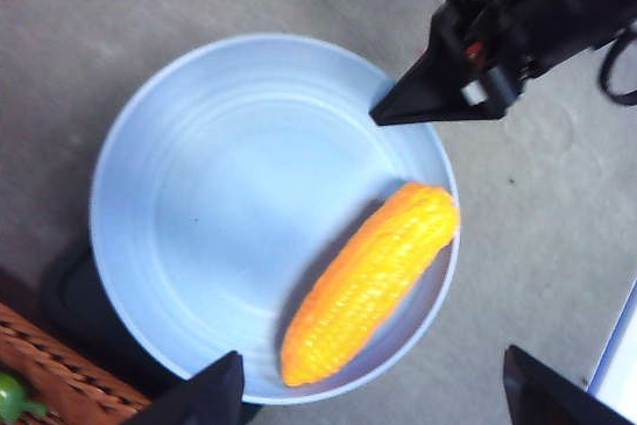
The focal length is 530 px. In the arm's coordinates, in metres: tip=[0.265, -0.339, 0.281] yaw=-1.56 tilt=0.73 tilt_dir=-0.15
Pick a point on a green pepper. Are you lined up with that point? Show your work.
Green pepper: at (11, 398)
Where the gripper would land if lowered vertically: (326, 410)
Gap right in the picture: about -0.177 m
Gap up in the picture: about 0.005 m
Picture right, in the arm's axes = (cos(yaw), sin(yaw)) = (cos(-1.56), sin(-1.56)) = (0.011, -1.000)
Picture up, in the arm's axes = (-sin(yaw), cos(yaw)) = (1.000, 0.011)
Move = gap right * picture right + gap up * picture up = -0.177 * (0.011, -1.000) + 0.005 * (1.000, 0.011) = (0.003, 0.177) m
Goal = tip + move = (0.265, -0.339) + (0.003, 0.177) = (0.268, -0.162) m
Length of the move = sqrt(0.003^2 + 0.177^2) = 0.177 m
Lined up (within 0.02 m)? 0.177 >= 0.02, so no
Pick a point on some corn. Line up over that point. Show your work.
Corn: at (383, 259)
Where the gripper would land if lowered vertically: (326, 410)
Gap right in the picture: about 0.030 m
Gap up in the picture: about 0.087 m
Picture right, in the arm's axes = (cos(yaw), sin(yaw)) = (cos(-1.56), sin(-1.56)) = (0.011, -1.000)
Picture up, in the arm's axes = (-sin(yaw), cos(yaw)) = (1.000, 0.011)
Move = gap right * picture right + gap up * picture up = 0.030 * (0.011, -1.000) + 0.087 * (1.000, 0.011) = (0.087, -0.029) m
Goal = tip + move = (0.265, -0.339) + (0.087, -0.029) = (0.352, -0.368) m
Length of the move = sqrt(0.087^2 + (-0.029)^2) = 0.092 m
Already lined up (within 0.02 m)? 0.092 >= 0.02, so no
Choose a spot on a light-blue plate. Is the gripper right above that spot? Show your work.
Light-blue plate: at (246, 160)
Where the gripper would land if lowered vertically: (326, 410)
Gap right in the picture: about -0.061 m
Gap up in the picture: about 0.163 m
Picture right, in the arm's axes = (cos(yaw), sin(yaw)) = (cos(-1.56), sin(-1.56)) = (0.011, -1.000)
Picture up, in the arm's axes = (-sin(yaw), cos(yaw)) = (1.000, 0.011)
Move = gap right * picture right + gap up * picture up = -0.061 * (0.011, -1.000) + 0.163 * (1.000, 0.011) = (0.162, 0.063) m
Goal = tip + move = (0.265, -0.339) + (0.162, 0.063) = (0.427, -0.276) m
Length of the move = sqrt(0.162^2 + 0.063^2) = 0.174 m
Lined up (within 0.02 m)? 0.174 >= 0.02, so no
